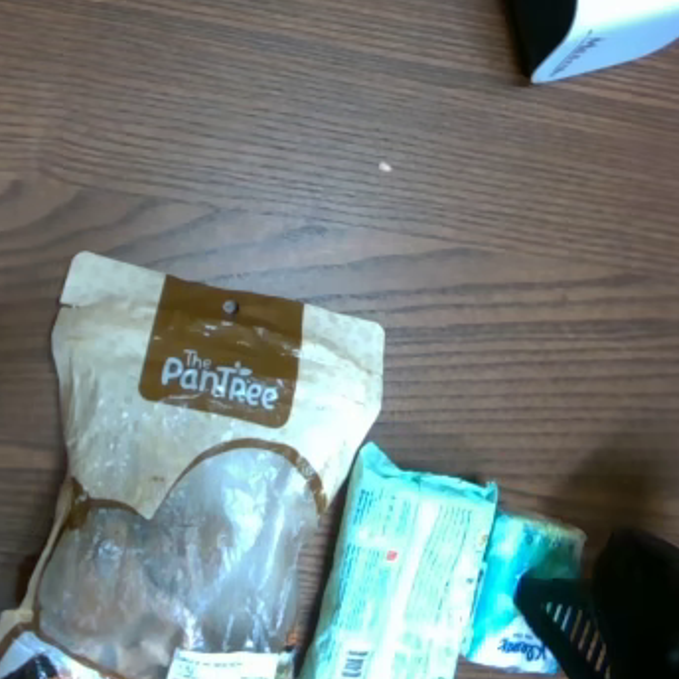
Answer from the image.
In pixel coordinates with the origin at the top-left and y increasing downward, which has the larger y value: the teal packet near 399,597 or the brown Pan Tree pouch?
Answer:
The teal packet
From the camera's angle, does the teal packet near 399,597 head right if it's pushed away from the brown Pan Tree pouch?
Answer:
Yes
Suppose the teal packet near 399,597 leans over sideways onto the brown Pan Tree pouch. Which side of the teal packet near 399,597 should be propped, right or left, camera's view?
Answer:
Left
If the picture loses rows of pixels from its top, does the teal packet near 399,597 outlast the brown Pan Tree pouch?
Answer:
Yes
